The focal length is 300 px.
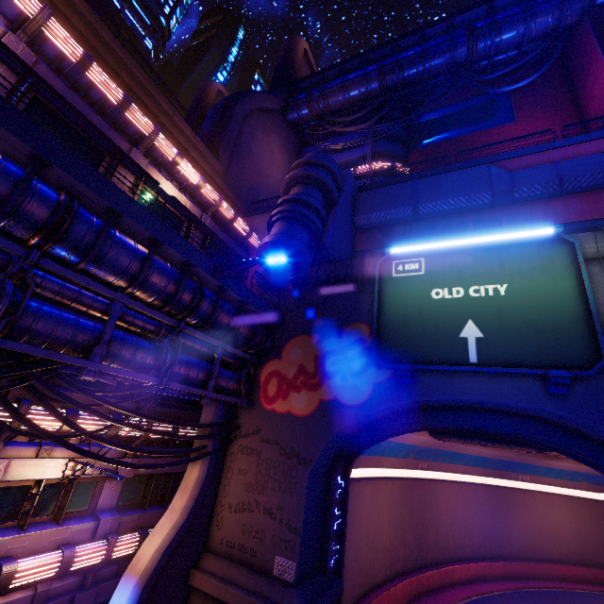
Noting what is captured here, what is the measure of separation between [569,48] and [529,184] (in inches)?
924

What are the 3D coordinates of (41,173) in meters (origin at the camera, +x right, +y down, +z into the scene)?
(-6.87, -3.41, 7.98)

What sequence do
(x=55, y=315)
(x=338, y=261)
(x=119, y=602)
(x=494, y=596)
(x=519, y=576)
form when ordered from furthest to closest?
(x=519, y=576) → (x=494, y=596) → (x=338, y=261) → (x=119, y=602) → (x=55, y=315)

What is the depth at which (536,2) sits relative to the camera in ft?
81.3

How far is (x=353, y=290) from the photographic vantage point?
52.0 feet

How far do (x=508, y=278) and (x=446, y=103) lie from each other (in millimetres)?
29873

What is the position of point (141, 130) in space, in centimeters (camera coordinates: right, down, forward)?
(-800, -851, 1501)

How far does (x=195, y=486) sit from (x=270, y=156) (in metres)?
30.3

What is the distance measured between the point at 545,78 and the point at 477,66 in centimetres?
668

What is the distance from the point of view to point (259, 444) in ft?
47.8

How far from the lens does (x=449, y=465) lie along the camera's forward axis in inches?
1150

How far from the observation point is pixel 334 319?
15.6m

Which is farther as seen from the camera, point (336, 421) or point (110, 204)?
point (336, 421)

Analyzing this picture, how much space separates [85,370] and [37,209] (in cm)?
439

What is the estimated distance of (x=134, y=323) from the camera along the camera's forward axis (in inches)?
436

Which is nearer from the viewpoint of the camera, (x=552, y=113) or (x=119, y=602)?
(x=119, y=602)

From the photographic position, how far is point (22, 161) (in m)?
7.69

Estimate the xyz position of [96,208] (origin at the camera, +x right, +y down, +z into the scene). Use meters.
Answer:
(-6.17, -2.82, 9.08)

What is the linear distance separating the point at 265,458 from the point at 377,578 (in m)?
14.5

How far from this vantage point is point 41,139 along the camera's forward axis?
23.9ft

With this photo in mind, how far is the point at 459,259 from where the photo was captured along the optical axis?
13414 millimetres

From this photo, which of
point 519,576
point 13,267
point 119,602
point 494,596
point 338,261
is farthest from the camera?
point 519,576

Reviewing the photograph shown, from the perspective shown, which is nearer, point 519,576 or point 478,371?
point 478,371
